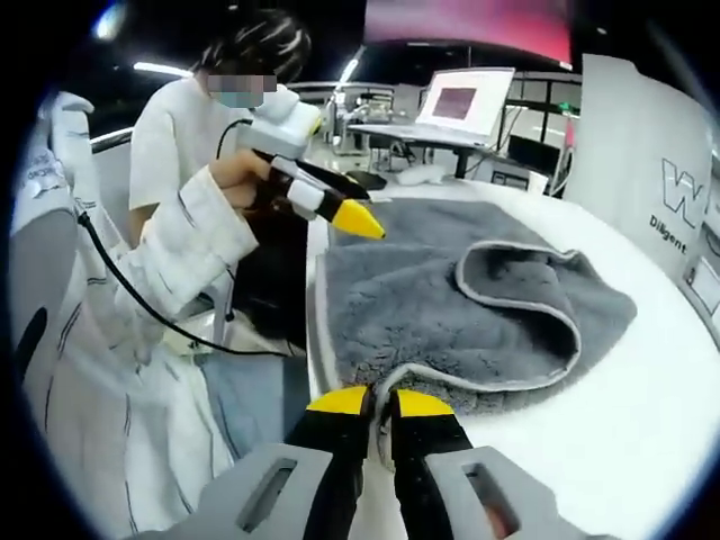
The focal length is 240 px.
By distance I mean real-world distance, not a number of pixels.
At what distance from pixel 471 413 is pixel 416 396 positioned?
0.180 feet

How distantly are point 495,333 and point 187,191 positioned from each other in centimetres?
31.3

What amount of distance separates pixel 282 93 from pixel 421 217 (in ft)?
0.82

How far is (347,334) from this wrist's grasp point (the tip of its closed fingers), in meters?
0.04

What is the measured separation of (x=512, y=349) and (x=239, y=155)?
11.72 inches

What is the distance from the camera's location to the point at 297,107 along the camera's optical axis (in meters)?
0.19

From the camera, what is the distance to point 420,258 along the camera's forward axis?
203 millimetres

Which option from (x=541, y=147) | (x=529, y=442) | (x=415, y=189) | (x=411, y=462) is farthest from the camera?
(x=541, y=147)

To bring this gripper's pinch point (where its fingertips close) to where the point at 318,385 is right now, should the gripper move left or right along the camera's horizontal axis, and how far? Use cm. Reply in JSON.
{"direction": "left", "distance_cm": 4.5}

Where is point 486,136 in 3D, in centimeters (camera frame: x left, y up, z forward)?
(-27.6, 35.0, 45.8)

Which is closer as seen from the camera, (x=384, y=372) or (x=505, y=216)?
(x=384, y=372)

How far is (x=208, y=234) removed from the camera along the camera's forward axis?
0.711 feet

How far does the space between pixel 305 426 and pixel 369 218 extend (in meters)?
0.18

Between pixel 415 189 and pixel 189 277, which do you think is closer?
pixel 189 277

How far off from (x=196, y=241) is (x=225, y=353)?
0.20m

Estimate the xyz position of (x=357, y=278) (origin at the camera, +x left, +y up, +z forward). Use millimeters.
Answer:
(12, 1, 176)

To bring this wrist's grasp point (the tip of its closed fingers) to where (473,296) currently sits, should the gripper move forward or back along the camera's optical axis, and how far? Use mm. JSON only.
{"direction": "forward", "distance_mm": 38}

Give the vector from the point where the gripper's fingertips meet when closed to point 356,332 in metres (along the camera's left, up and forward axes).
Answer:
(0.022, 0.024, 0.010)

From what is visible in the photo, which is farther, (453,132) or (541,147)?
(541,147)

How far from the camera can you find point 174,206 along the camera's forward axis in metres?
0.18

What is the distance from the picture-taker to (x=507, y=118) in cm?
306.9

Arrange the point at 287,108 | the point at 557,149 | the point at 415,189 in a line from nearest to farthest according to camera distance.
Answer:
the point at 287,108 → the point at 415,189 → the point at 557,149

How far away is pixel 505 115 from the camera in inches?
121.51

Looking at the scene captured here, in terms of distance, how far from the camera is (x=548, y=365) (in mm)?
120

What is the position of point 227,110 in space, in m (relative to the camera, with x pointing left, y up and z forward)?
(0.444, 0.515, 0.484)

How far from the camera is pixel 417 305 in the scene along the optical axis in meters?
0.16

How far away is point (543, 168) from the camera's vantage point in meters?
2.26
